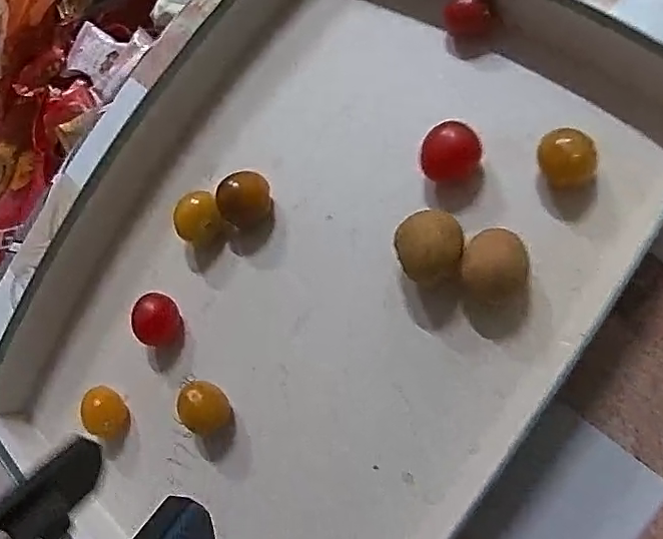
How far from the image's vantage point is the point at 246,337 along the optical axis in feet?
0.82

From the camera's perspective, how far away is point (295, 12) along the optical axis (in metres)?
0.29

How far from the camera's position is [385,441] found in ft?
0.73

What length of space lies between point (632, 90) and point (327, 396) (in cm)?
17.1

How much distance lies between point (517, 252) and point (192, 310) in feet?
0.46

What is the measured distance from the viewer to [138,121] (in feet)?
0.88

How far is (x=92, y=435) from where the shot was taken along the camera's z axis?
27.1cm

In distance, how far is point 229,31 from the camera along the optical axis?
0.907ft

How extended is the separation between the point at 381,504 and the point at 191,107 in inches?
7.82

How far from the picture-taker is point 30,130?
1.999ft

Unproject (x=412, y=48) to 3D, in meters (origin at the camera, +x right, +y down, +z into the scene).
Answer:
(0.032, -0.098, 0.259)

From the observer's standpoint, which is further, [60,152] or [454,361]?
[60,152]

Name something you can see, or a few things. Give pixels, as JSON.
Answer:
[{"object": "white tray", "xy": [643, 235]}]

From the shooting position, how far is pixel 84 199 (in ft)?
0.87

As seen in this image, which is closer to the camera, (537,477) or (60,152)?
(537,477)

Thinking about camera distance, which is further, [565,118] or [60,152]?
[60,152]

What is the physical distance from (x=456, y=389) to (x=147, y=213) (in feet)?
0.55

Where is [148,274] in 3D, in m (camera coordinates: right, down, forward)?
(-0.085, 0.001, 0.278)
